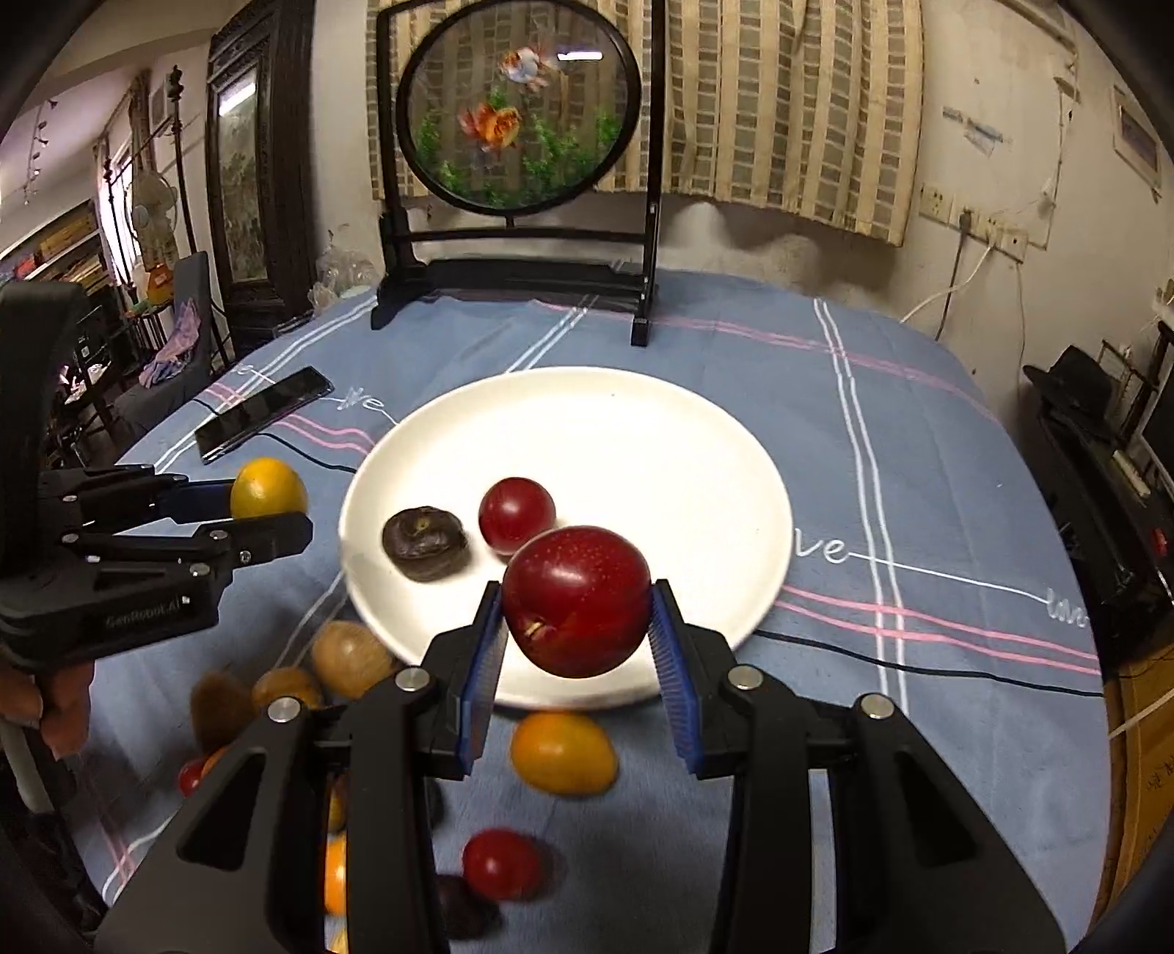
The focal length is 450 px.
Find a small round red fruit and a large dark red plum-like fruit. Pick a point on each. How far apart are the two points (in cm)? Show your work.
Small round red fruit: at (515, 511), depth ~ 22.4 cm
Large dark red plum-like fruit: at (577, 596), depth ~ 10.6 cm
Gap in the image plane ~ 3.4 cm
Depth gap = 22.4 - 10.6 = 11.8 cm
Total distance = sqrt(gap in the image plane**2 + depth gap**2) = sqrt(3.4**2 + 11.8**2) = 12.3 cm
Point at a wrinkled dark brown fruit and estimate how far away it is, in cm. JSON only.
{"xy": [426, 542], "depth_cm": 22.3}
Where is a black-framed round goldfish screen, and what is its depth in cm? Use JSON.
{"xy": [515, 108], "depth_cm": 37.7}
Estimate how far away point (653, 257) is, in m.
0.45
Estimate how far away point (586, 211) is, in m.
1.00
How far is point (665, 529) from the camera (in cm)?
26.1
